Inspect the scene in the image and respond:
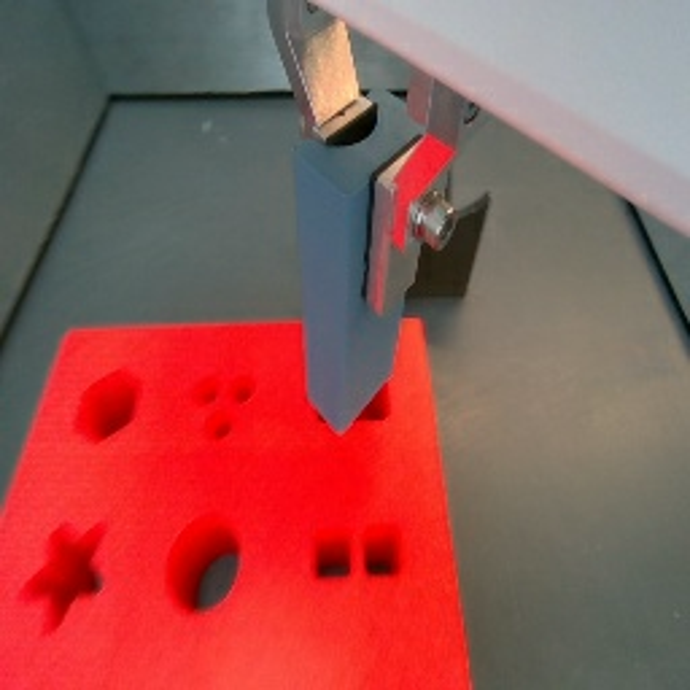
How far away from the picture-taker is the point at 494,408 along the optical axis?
0.977 feet

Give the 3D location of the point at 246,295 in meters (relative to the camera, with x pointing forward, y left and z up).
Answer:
(0.347, 0.074, 0.033)

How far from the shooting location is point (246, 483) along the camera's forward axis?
0.724ft

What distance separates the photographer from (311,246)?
5.31 inches

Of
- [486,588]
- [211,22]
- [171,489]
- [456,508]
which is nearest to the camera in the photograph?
[171,489]

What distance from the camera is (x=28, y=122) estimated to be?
453mm

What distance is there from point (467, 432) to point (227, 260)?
0.223 metres

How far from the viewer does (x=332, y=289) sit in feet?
0.453

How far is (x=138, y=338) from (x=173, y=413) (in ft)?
0.168

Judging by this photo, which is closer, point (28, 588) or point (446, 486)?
point (28, 588)

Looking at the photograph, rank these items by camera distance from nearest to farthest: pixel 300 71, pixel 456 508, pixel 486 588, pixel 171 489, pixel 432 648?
1. pixel 300 71
2. pixel 432 648
3. pixel 171 489
4. pixel 486 588
5. pixel 456 508

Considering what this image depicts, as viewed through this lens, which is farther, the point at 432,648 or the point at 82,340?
the point at 82,340

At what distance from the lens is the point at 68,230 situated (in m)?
0.383

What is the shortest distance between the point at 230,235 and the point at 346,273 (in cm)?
27.5

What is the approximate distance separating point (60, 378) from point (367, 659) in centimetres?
21.0

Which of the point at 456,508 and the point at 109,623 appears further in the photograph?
the point at 456,508

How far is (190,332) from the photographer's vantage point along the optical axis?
0.872 ft

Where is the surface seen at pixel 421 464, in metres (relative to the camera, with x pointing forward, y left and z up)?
(0.226, -0.045, -0.047)

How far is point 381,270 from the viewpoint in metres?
0.127

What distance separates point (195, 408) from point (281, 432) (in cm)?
5.2

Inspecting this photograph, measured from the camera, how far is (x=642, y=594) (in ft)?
0.792

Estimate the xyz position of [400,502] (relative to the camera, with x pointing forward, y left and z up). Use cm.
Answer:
(21.6, -3.2, -5.9)

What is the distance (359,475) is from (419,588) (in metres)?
0.050
